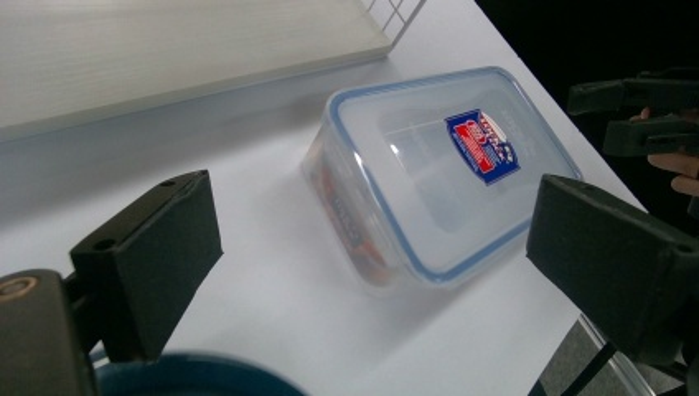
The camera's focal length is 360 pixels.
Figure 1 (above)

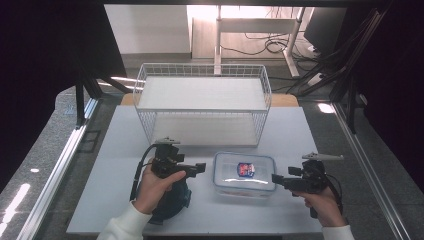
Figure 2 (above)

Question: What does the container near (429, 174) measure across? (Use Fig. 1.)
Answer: 123mm

